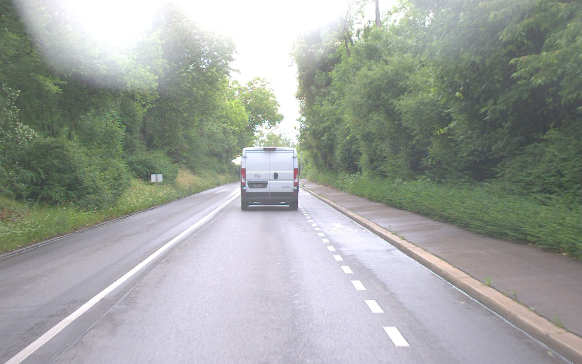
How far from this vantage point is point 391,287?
1291 centimetres

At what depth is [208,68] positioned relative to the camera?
7827 centimetres

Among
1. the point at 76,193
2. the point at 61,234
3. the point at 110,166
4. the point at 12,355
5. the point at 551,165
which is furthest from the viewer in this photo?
the point at 110,166

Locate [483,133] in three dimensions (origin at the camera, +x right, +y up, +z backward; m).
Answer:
(4.65, 1.07, -24.84)

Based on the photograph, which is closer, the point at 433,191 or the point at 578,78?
the point at 578,78

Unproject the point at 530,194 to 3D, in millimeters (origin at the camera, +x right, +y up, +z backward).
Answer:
(4561, -306, -19650)

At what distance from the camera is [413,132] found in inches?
1328

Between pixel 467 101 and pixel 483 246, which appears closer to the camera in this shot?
pixel 483 246

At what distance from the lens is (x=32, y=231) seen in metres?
23.6

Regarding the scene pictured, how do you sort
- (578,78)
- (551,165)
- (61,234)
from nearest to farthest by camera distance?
(578,78), (551,165), (61,234)

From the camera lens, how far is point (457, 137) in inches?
1120

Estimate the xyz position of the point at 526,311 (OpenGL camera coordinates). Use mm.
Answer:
(2289, -1276, -10022)

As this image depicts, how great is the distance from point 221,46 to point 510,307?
69862 millimetres

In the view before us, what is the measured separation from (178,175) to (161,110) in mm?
12700

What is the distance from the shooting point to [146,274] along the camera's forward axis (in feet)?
47.8

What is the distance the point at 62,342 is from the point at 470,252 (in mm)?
8268

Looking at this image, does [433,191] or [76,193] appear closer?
[433,191]

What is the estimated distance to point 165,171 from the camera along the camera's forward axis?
183 ft

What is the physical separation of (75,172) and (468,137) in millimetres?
12562

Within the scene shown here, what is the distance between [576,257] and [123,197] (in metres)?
24.7

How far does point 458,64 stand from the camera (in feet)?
62.7

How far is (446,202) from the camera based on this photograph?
24315 mm

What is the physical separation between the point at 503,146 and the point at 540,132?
1.33 meters
